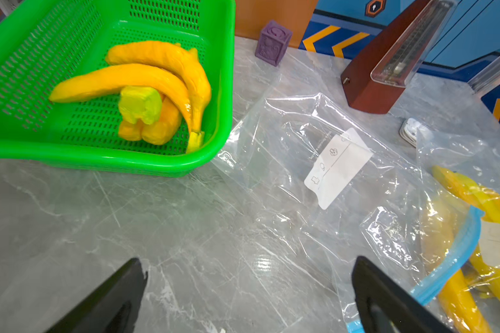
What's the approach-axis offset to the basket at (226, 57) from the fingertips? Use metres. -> Something like 0.259 m.
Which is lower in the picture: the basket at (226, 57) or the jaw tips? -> The jaw tips are lower in the picture.
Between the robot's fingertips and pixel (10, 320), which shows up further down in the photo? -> In the photo, pixel (10, 320) appears further down.
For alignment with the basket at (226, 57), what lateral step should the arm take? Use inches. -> Something like 1.3 in to the left.
